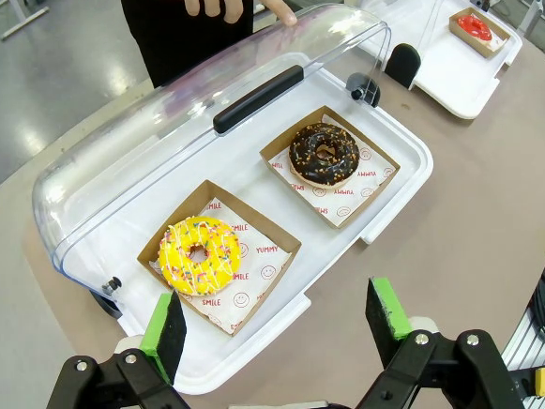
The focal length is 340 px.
Operator: Slicing the image top to bottom at a point between the yellow donut at pixel (189,277) and the chocolate donut at pixel (323,151), would the yellow donut at pixel (189,277) be in the right or left half?
Robot: left
Operator: If a vertical crop line were drawn between the yellow donut at pixel (189,277) and the chocolate donut at pixel (323,151), which side, left or right, should you keep to retain the yellow donut at pixel (189,277)?
Robot: left
Operator: A caption banner slides in from one edge of the photo. From which edge, bottom or top, must it come to cover the chocolate donut at pixel (323,151) before the yellow donut at pixel (189,277)?
Robot: top
Operator: If the photo were rotated 90 degrees clockwise, which would be further left: the yellow donut at pixel (189,277) or the chocolate donut at pixel (323,151)?
Robot: the yellow donut
